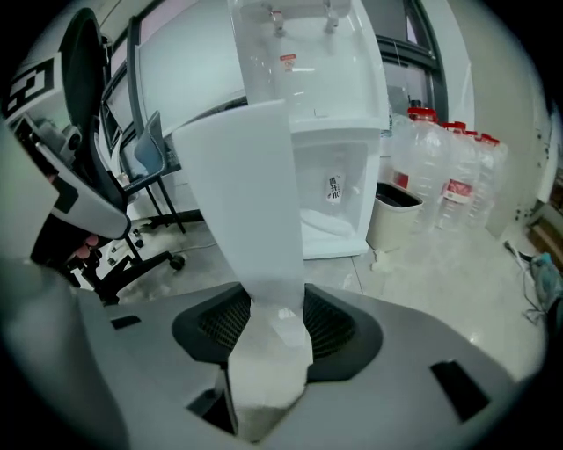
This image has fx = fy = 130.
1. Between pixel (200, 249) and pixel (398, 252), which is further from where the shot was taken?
pixel (200, 249)
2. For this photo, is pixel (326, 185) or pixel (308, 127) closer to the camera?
pixel (308, 127)
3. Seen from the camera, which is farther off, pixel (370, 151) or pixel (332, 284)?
pixel (332, 284)
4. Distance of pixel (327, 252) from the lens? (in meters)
0.410 meters
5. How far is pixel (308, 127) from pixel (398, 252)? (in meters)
0.500 meters
